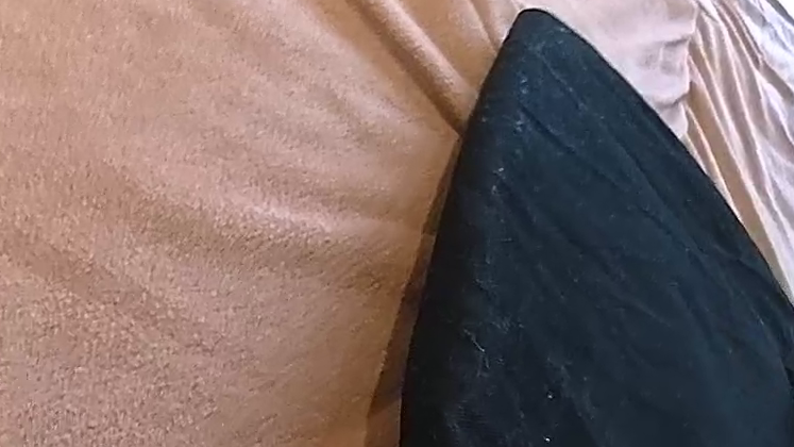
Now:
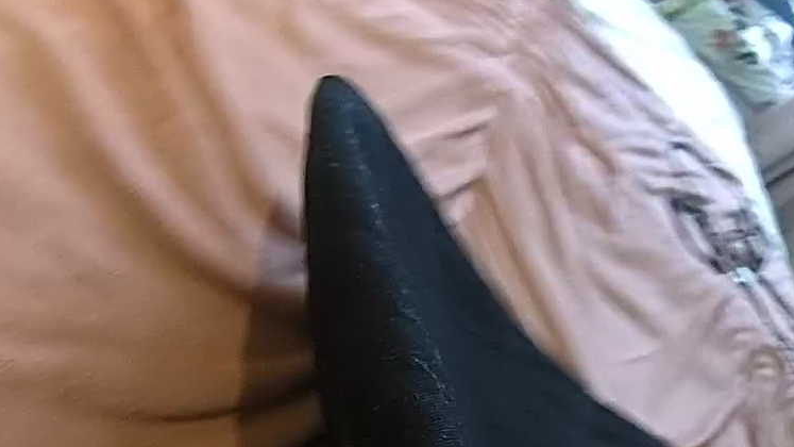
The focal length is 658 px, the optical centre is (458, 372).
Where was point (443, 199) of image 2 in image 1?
[668, 107]
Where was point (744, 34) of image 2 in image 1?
out of view
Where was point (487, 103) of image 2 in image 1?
[687, 17]
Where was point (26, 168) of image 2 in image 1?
[280, 7]
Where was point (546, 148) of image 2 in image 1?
[737, 69]
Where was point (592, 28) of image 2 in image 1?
out of view
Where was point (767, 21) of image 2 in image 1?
out of view
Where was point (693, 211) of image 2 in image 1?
out of view
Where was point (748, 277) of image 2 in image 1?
out of view
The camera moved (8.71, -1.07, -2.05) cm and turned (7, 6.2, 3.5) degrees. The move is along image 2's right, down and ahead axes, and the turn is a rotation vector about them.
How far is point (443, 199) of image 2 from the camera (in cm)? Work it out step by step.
In image 1: (668, 107)
Lens distortion: too large to triangulate
Estimated depth ≈ 41.0 cm
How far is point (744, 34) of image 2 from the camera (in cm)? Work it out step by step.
In image 1: out of view, so can't triangulate
Estimated depth ≈ 141.8 cm
